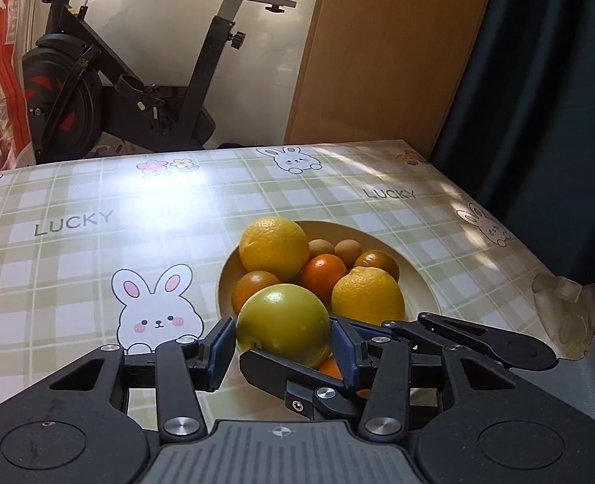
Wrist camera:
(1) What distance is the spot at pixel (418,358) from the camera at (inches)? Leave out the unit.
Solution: 3.9
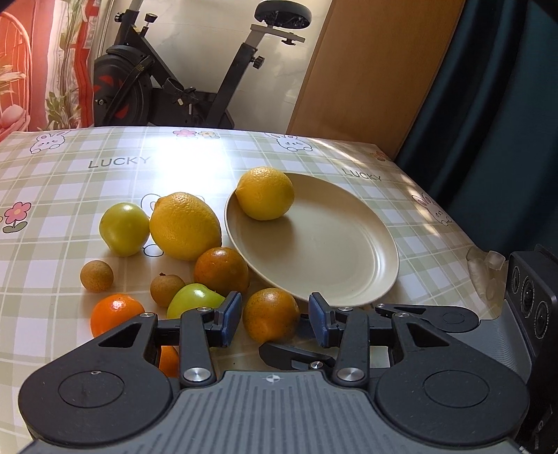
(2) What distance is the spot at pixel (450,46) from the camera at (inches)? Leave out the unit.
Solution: 16.2
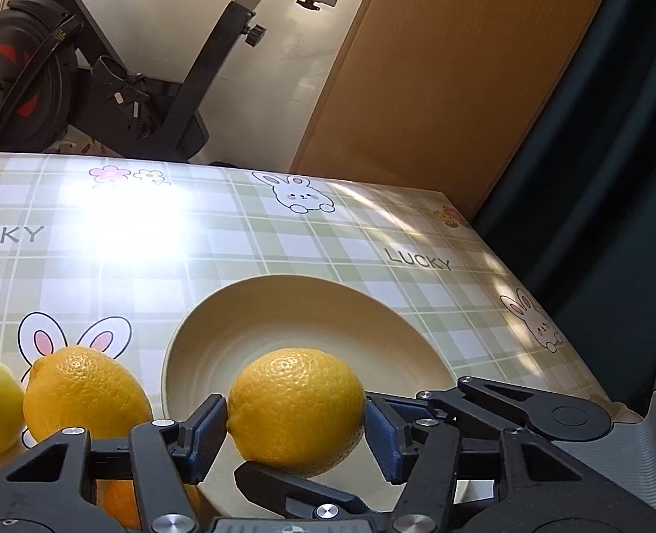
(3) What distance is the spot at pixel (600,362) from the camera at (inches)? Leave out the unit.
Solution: 17.6
